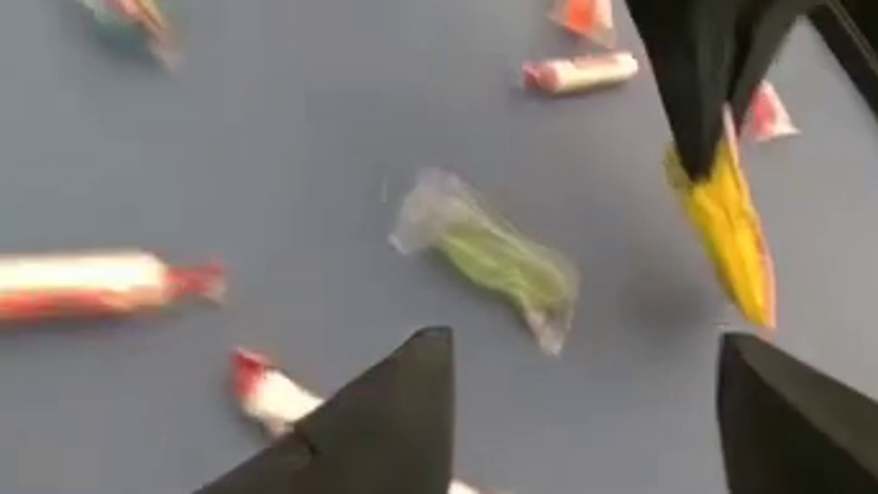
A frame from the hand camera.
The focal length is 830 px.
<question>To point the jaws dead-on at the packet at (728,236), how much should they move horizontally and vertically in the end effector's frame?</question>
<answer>Move the gripper 6.0cm right and 4.8cm down.</answer>
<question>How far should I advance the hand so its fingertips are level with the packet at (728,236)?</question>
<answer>Around 16.2cm forward.</answer>
